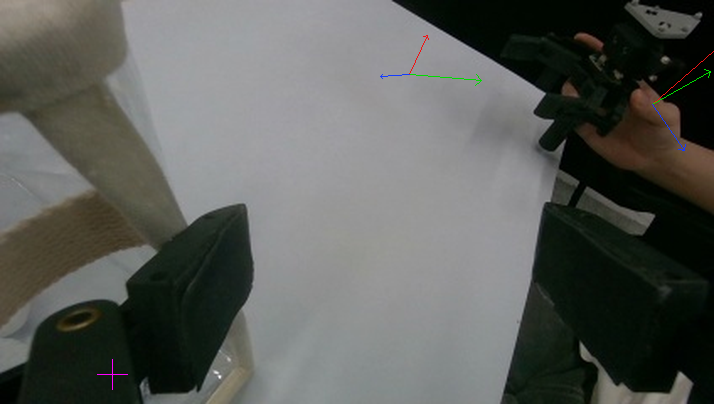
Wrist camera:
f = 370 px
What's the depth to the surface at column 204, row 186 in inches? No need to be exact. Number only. 11
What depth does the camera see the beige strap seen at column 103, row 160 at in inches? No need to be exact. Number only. 2
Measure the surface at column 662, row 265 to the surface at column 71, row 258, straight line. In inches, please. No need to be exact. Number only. 5
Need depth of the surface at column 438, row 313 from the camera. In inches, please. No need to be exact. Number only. 11
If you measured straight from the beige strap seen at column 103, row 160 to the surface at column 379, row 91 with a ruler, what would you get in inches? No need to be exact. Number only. 16
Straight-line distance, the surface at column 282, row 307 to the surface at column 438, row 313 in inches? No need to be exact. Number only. 5
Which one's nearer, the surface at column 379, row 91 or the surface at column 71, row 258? surface at column 71, row 258
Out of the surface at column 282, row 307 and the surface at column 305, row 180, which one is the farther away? surface at column 305, row 180
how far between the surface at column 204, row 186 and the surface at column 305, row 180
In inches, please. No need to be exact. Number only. 3
